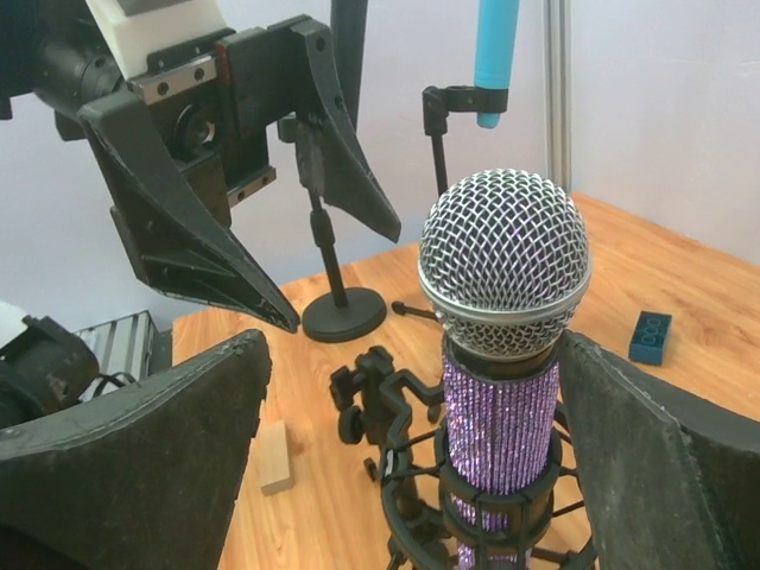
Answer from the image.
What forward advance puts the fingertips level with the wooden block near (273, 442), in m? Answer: 0.106 m
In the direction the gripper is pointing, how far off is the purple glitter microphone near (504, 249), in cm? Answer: 1.1 cm
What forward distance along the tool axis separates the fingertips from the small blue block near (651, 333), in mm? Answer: 213 mm
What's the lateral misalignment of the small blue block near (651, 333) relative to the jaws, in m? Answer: right: 0.231 m
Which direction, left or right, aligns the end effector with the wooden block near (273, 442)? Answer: left
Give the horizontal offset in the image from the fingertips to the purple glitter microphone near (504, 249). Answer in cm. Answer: right: 2.5 cm
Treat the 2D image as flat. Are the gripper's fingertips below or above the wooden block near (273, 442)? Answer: above
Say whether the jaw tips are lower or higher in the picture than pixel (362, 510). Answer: higher
